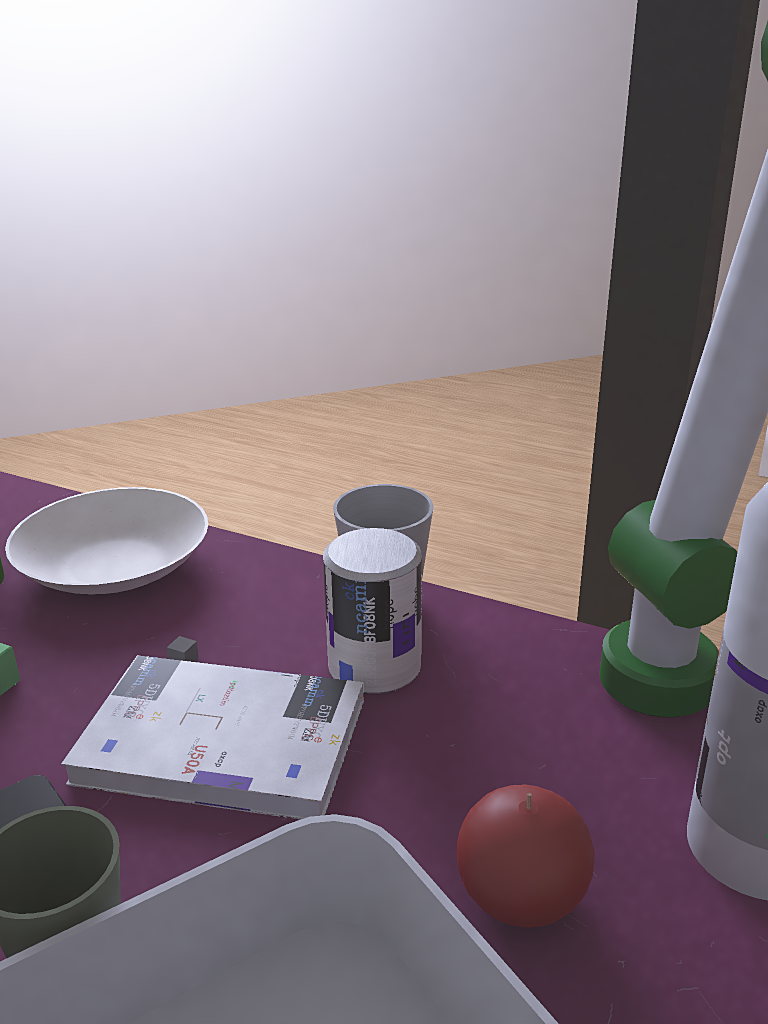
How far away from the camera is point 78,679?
2.557 feet

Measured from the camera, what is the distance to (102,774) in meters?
0.666

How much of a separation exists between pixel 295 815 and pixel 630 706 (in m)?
0.263

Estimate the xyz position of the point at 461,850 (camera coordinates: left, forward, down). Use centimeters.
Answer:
(-4.4, 56.2, 19.3)

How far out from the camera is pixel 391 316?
3.712 metres

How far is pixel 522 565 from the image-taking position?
2643mm

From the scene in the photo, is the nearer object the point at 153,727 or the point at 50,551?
the point at 153,727

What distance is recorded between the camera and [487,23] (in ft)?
10.977

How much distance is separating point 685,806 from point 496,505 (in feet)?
7.571

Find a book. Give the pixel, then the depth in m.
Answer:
[220, 737], 0.689 m

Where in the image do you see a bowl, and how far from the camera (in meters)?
(107,539), 0.966 meters

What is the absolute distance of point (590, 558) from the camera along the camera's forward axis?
6.657 ft

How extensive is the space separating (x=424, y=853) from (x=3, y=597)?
0.474 meters

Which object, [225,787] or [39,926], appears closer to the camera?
[39,926]

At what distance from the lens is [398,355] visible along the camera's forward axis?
379.5 cm

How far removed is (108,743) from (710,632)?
1.946 meters

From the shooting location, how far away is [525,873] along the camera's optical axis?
53.3cm

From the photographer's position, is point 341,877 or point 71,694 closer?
point 341,877

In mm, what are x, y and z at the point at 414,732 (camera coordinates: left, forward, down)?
(-22, 720, 161)
